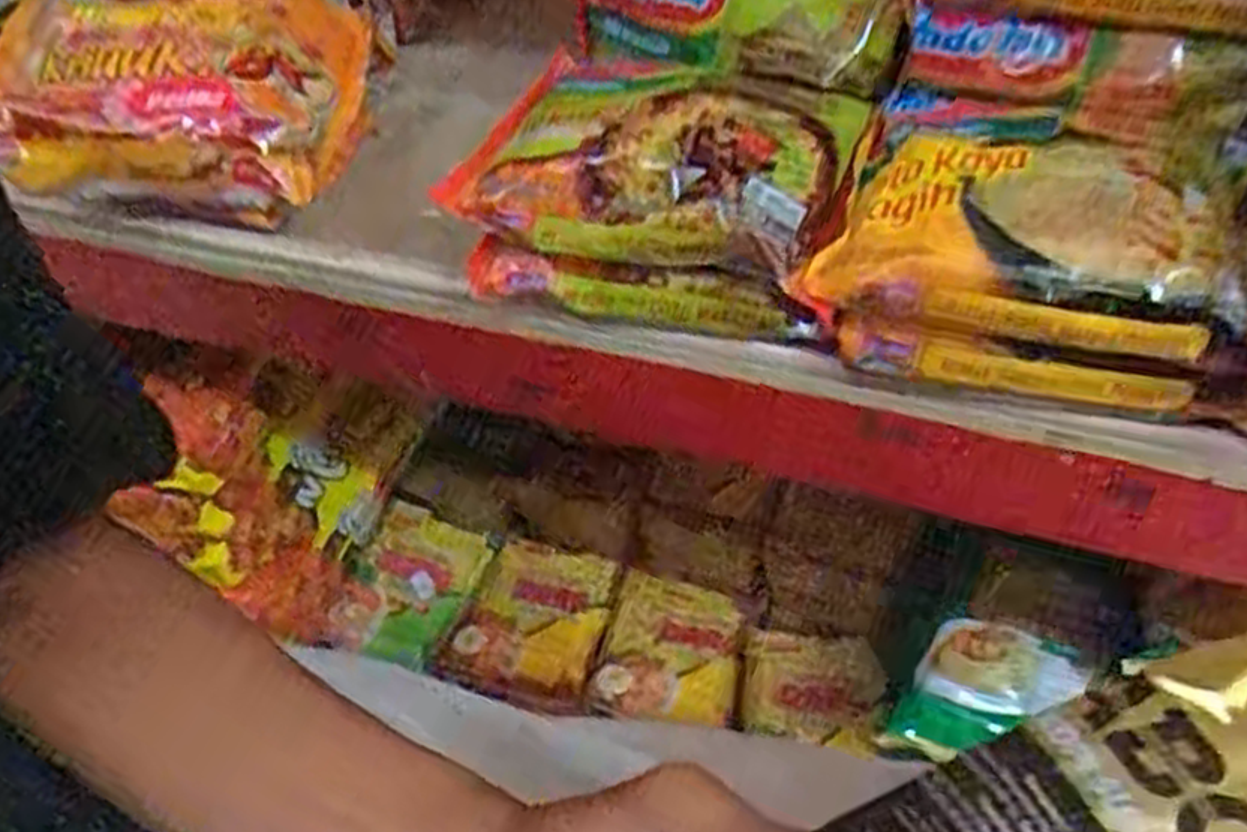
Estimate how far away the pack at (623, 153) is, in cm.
39.8
